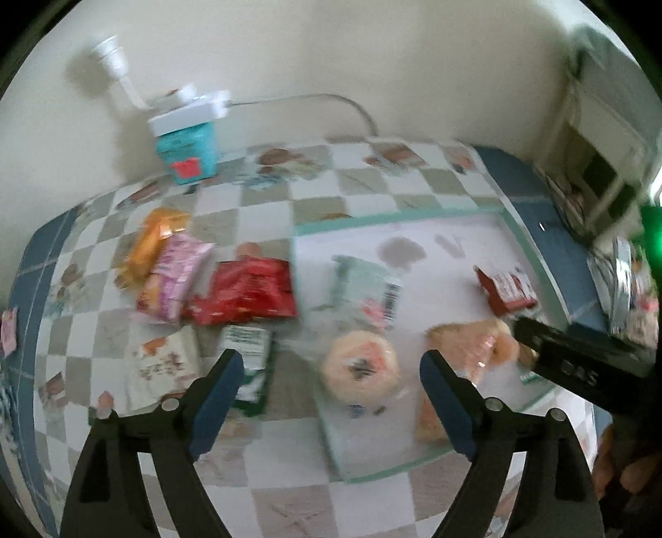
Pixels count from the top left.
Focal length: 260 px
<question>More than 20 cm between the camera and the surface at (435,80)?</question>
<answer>yes</answer>
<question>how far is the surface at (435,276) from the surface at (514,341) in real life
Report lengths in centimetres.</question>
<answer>11.1 cm</answer>
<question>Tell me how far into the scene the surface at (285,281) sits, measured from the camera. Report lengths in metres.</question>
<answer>0.223 m</answer>
